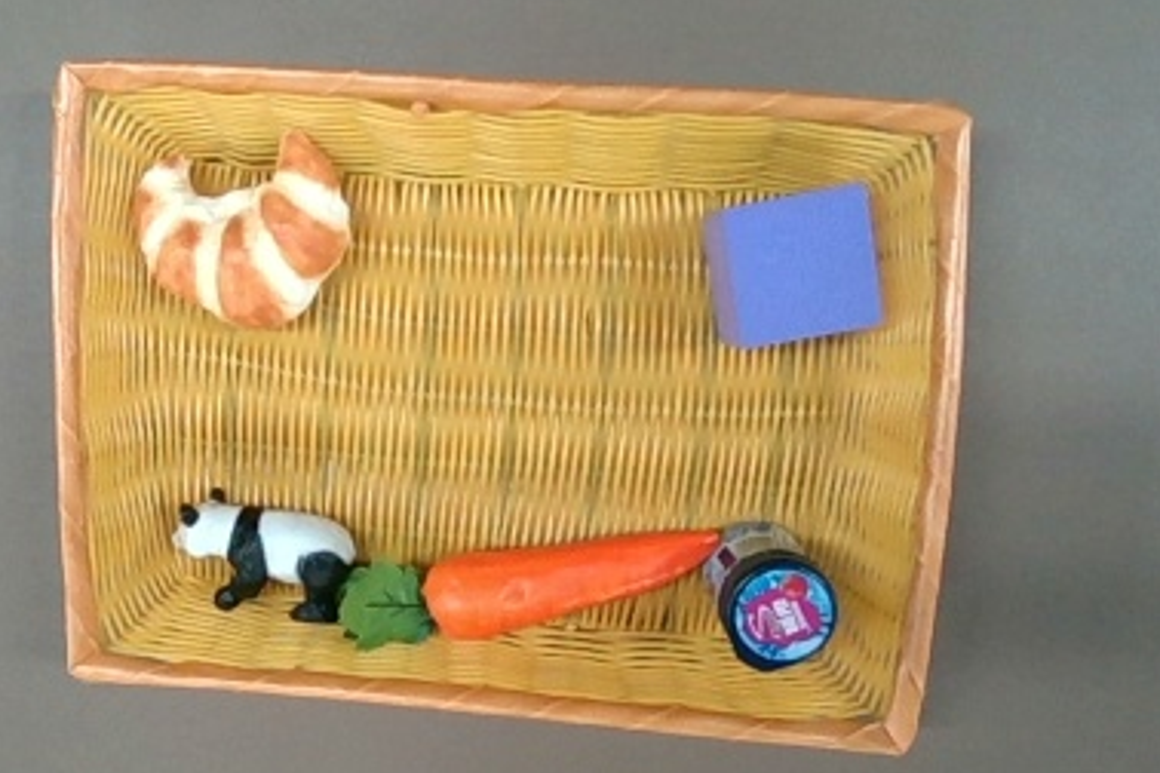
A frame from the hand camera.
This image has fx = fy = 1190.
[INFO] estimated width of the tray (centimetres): 27.8
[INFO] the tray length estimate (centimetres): 39.9
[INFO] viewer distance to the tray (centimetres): 55.0
